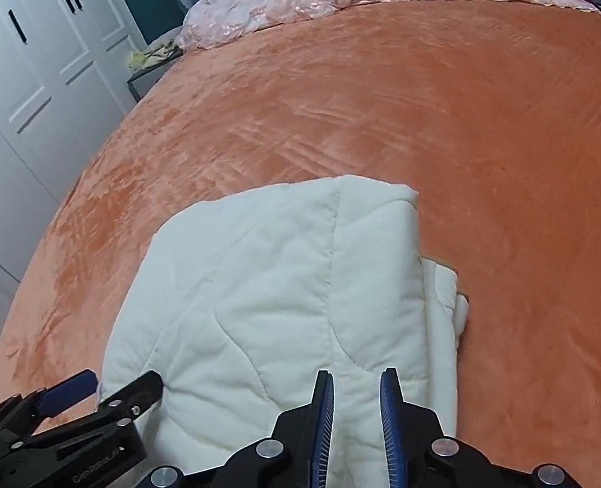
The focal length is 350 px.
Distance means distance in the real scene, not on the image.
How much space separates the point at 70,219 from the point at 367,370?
0.750 metres

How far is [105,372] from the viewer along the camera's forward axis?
0.213 m

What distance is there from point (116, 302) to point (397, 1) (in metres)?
1.267

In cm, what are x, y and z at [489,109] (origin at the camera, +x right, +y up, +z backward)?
(25.8, 20.4, -41.9)

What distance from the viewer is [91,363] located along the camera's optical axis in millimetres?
361

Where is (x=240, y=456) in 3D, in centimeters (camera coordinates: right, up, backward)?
(-1.6, -4.8, -6.9)

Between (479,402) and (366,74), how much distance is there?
0.583 meters

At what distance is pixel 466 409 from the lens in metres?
0.202

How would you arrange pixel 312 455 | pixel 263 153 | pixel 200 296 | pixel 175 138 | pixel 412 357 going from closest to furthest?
pixel 312 455, pixel 412 357, pixel 200 296, pixel 263 153, pixel 175 138

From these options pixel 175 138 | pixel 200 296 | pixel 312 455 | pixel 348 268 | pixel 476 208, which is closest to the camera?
pixel 312 455

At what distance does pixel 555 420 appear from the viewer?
16.4 cm

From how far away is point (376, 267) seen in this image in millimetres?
166

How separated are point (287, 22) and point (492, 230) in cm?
120.2

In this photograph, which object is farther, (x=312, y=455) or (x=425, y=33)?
(x=425, y=33)

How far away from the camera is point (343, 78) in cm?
60.7

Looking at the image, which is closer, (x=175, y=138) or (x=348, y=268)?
(x=348, y=268)

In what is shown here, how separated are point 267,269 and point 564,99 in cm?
53.7

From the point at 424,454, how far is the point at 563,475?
35 millimetres

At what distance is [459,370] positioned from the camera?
0.735 ft

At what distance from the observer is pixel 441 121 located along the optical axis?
1.403ft

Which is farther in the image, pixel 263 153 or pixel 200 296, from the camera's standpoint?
pixel 263 153

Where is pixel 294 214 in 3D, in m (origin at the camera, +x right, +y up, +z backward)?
(-0.004, 0.017, -0.206)

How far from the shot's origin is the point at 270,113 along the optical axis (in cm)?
59.3
